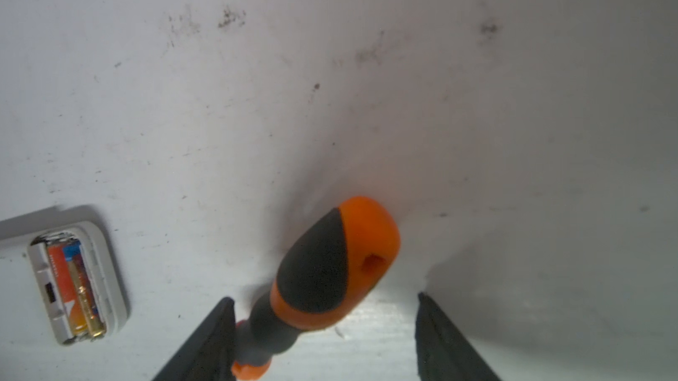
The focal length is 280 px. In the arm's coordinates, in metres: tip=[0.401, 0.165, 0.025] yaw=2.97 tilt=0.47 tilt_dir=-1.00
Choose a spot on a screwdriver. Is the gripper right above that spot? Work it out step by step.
Screwdriver: pixel (340, 257)
Where the gripper would land: (323, 311)
Offset right in the image ≈ 0.009 m
Offset up in the image ≈ 0.025 m
Image right, in the arm's axes = (cos(yaw), sin(yaw)) = (cos(2.97), sin(2.97)) = (-0.985, 0.171)
Image up, in the arm's axes = (-sin(yaw), cos(yaw)) = (-0.171, -0.985)
Move = offset right · image right + offset up · image up = 0.009 · (-0.985, 0.171) + 0.025 · (-0.171, -0.985) = (-0.013, -0.023) m
Goal = tip + move = (0.401, 0.165) + (-0.013, -0.023) = (0.388, 0.142) m
Length of the move = √((-0.013)² + (-0.023)²) = 0.026 m
Lined up (within 0.02 m)? 0.026 ≥ 0.02, so no
